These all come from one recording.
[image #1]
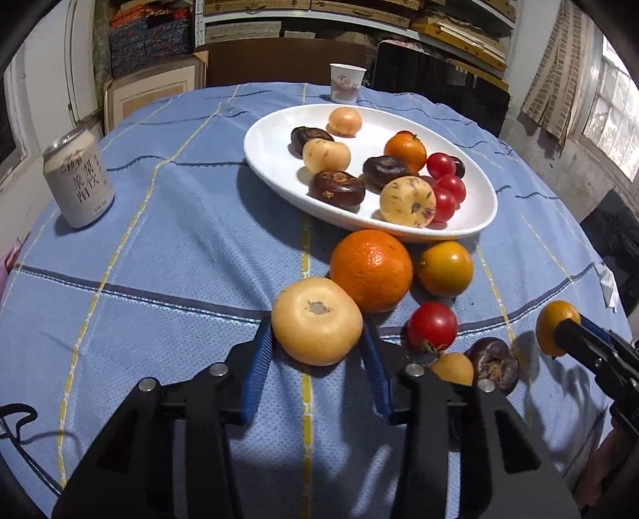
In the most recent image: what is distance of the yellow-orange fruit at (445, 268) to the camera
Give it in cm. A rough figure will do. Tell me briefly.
Roughly 13 cm from the viewpoint.

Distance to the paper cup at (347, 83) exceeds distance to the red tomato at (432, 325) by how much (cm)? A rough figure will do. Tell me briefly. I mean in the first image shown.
Something like 27 cm.

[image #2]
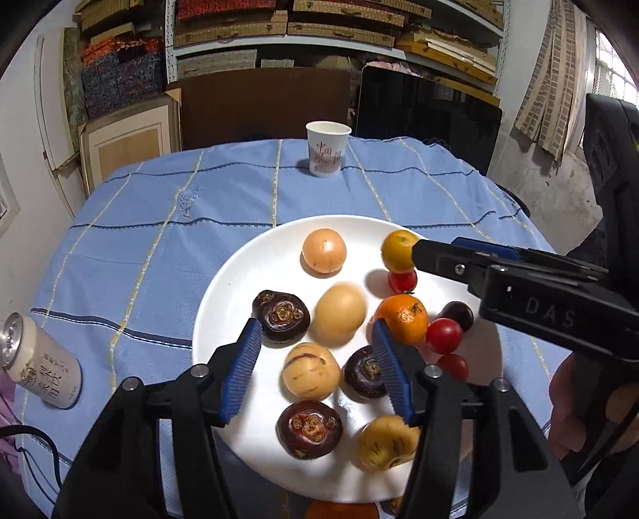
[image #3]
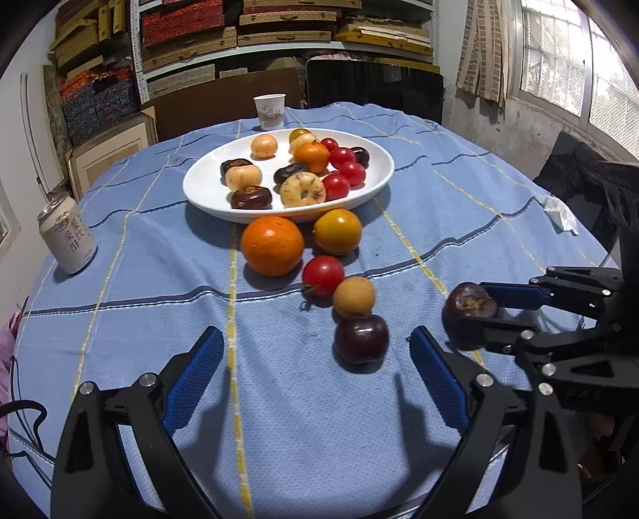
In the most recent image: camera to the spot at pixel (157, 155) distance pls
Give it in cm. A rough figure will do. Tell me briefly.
46 cm.

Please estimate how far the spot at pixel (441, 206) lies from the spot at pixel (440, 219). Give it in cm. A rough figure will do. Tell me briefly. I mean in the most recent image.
Roughly 3 cm in a straight line.

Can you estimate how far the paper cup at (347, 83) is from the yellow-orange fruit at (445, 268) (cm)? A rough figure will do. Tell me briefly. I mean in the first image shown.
They're about 43 cm apart.

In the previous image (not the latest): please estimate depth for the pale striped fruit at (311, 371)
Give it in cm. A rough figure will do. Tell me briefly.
Estimated at 14 cm.

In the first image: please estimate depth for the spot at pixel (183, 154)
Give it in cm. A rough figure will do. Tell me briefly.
24 cm from the camera.

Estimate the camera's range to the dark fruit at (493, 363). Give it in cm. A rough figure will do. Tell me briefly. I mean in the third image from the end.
10 cm from the camera.

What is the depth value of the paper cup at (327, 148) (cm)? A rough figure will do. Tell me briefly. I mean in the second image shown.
Approximately 35 cm.

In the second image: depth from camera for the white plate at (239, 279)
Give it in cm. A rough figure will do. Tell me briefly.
The white plate at (239, 279) sits about 20 cm away.

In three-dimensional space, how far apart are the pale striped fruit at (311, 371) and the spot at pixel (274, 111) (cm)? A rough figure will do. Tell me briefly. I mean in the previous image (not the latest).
That's roughly 118 cm.

